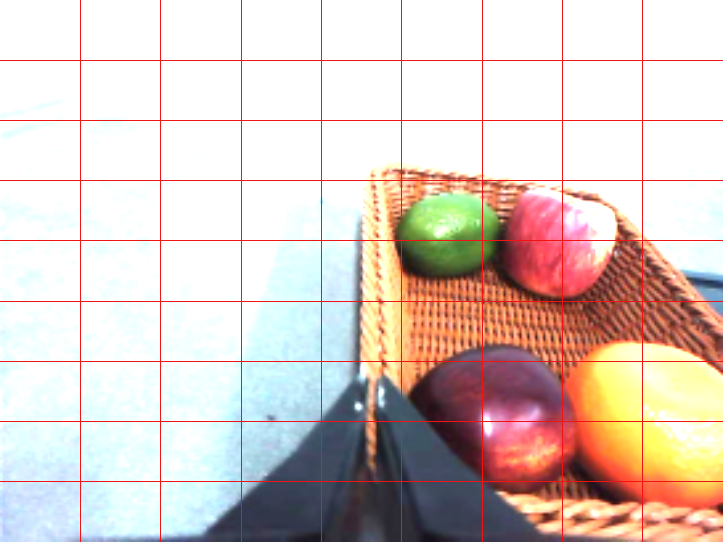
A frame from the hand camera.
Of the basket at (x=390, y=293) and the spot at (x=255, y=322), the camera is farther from the spot at (x=255, y=322).
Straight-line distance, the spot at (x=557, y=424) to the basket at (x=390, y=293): 95 millimetres.
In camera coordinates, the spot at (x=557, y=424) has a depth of 196 millimetres.
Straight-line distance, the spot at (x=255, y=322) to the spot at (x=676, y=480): 227 millimetres.
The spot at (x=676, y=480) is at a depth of 196 millimetres.
